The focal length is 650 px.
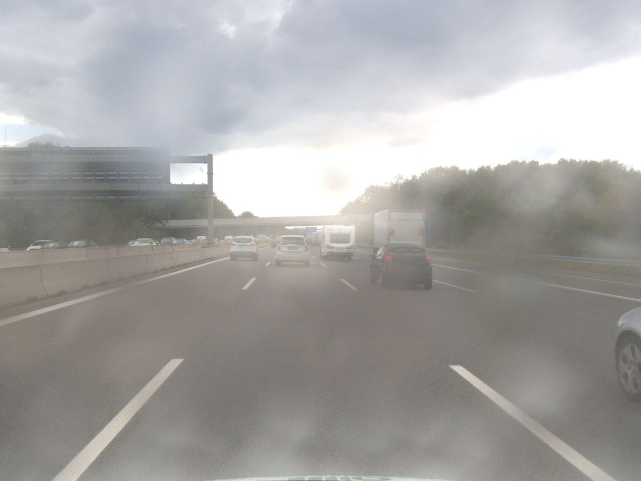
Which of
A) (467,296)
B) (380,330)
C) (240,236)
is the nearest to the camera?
(380,330)

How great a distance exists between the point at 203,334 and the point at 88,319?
9.60 feet

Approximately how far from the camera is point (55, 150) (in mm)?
68900

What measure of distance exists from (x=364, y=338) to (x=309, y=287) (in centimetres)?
1066

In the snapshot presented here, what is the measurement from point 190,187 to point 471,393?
6406cm

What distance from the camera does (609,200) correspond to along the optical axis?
176 ft

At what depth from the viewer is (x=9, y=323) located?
11.3 m

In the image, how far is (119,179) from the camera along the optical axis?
227ft

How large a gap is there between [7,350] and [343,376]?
4.65m

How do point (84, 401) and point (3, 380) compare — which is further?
point (3, 380)

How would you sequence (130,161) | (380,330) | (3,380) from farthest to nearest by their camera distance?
(130,161), (380,330), (3,380)

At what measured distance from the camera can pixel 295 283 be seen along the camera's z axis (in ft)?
73.9

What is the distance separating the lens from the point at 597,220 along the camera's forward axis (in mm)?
62550

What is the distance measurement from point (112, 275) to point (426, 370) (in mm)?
16643

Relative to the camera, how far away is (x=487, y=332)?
1111cm

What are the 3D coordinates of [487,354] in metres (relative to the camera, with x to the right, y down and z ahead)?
(2.30, 1.49, 8.97)

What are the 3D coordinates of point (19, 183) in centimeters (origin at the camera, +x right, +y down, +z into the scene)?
(-3295, -592, 7013)

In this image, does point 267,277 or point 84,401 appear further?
point 267,277

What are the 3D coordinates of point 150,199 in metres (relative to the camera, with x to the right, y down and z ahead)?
(-18.38, -4.17, 69.33)

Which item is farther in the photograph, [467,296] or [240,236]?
[240,236]

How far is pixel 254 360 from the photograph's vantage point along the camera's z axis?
8.30 metres

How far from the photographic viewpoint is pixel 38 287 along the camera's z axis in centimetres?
1576

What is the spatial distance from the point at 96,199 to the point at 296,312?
6036cm
